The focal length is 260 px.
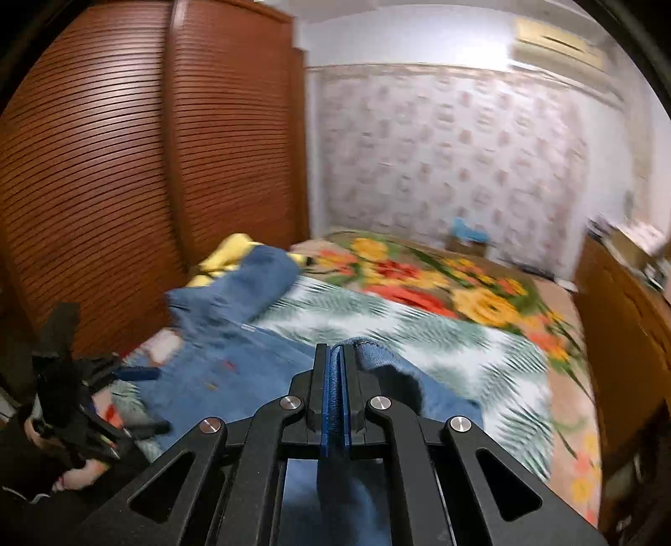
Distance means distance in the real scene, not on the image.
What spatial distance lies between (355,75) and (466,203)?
52.04 inches

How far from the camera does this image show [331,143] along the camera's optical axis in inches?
76.71

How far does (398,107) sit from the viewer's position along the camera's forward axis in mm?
1568

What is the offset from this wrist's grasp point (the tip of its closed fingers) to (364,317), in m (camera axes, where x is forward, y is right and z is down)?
(0.268, 0.046, 0.009)

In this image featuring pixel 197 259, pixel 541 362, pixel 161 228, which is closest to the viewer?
pixel 541 362

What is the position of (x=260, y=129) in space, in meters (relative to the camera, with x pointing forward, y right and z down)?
(0.945, -0.311, -0.673)

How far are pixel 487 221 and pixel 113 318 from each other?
2.170 meters

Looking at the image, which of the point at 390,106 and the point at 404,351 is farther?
the point at 390,106

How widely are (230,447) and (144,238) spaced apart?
0.867 metres

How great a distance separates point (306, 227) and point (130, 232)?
96.4 cm

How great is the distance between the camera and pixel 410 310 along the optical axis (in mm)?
404

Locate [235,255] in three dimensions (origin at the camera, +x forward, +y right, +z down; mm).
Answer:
(731, -286, -92)

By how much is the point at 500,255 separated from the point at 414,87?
1.398 meters

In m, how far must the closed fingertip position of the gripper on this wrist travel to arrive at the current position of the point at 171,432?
0.211

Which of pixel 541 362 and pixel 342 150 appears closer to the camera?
pixel 541 362

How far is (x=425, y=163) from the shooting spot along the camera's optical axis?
168.6cm

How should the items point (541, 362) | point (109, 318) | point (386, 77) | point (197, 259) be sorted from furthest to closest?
point (386, 77) > point (197, 259) > point (109, 318) > point (541, 362)

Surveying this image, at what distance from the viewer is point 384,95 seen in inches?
61.55

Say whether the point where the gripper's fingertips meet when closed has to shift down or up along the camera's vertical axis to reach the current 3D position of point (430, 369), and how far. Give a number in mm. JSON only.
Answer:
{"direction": "down", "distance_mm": 65}

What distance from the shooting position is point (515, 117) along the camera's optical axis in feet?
3.885

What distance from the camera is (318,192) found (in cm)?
222.0

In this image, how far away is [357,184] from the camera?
79.40 inches

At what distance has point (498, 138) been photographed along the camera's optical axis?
133.5cm

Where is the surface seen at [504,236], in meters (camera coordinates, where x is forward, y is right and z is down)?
(1.596, 1.249, -0.373)

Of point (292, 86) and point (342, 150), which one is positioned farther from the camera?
point (342, 150)

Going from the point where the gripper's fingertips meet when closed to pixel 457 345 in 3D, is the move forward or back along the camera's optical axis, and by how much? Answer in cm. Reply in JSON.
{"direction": "forward", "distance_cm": 20.4}

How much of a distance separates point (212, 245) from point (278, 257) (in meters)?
0.554
